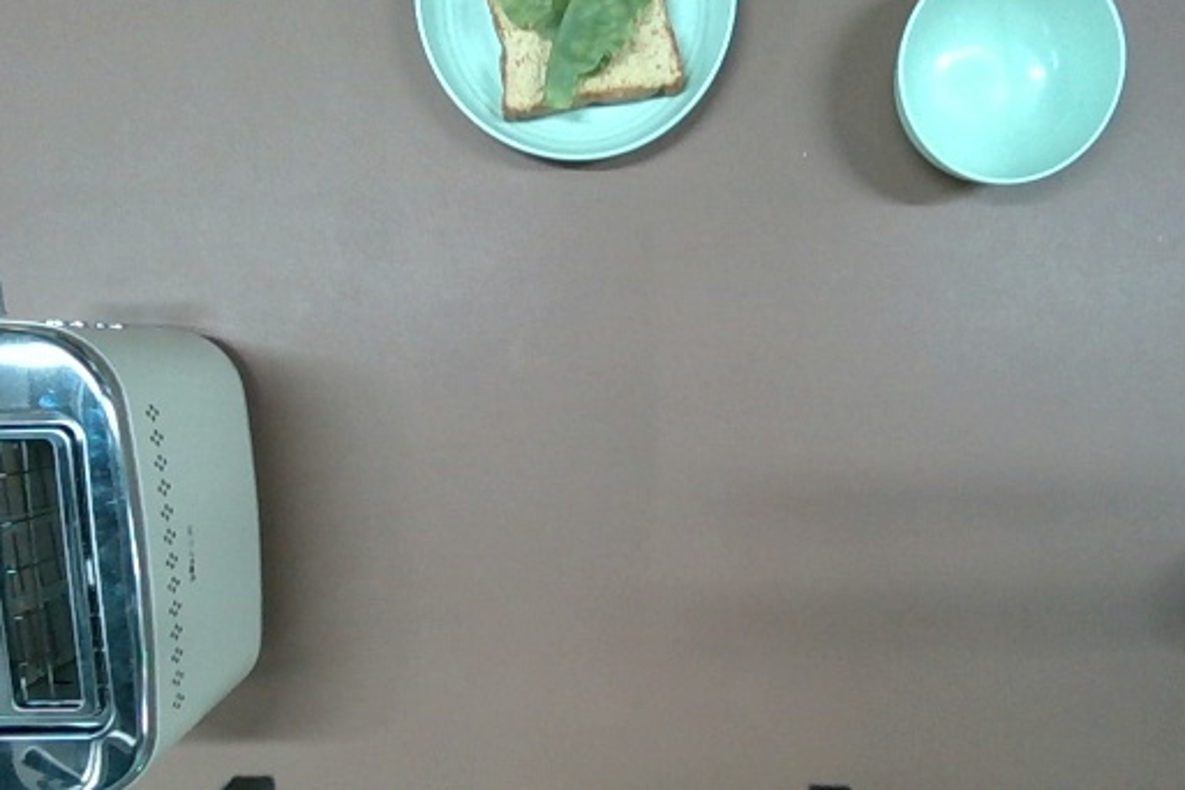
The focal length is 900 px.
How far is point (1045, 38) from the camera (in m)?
0.553
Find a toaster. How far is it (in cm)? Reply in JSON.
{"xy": [91, 440], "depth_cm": 43.4}
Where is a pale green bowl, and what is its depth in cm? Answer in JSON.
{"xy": [1010, 79], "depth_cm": 56.5}
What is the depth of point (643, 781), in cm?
65.2
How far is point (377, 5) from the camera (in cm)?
56.9
